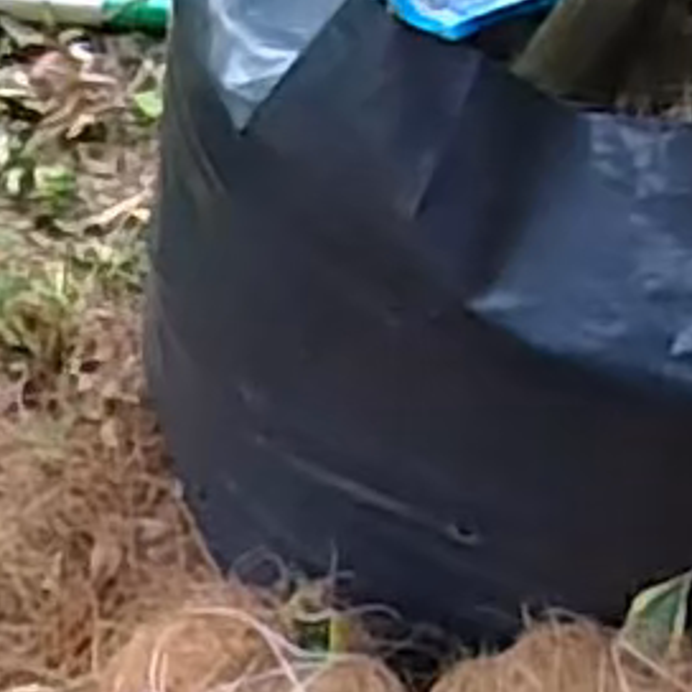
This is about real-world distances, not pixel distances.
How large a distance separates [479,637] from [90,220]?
335mm

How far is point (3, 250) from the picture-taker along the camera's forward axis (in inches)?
31.21

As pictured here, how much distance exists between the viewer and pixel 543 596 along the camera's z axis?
1.844ft

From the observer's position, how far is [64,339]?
29.64 inches

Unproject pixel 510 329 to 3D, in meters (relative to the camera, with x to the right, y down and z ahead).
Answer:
(0.048, -0.005, 0.461)

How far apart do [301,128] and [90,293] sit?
33.6cm

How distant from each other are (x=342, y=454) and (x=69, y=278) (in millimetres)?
274

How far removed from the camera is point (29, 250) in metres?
0.796

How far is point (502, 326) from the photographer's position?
1.515ft

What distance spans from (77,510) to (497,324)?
29.3 cm

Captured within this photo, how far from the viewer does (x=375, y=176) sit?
0.460m

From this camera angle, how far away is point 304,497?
59.2 centimetres

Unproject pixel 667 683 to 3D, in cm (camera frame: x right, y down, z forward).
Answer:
(10.9, 11.4, 54.5)

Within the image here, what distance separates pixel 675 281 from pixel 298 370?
0.144 m

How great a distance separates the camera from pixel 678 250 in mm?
469

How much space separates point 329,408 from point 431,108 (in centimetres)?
14.0

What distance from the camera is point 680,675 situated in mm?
551

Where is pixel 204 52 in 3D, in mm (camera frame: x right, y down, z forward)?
(-47, -99, 516)
